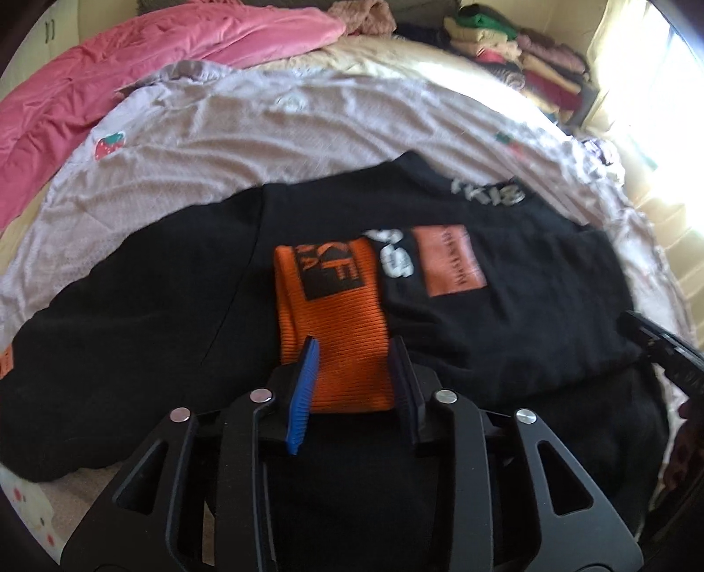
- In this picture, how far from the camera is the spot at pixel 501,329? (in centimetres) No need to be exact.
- Its depth is about 15 cm.
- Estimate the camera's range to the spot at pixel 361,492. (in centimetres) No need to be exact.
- Maybe 9 cm.
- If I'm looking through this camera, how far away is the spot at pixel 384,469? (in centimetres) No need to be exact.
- The camera is 10 cm from the spot at pixel 384,469.
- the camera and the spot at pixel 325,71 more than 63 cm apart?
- nope
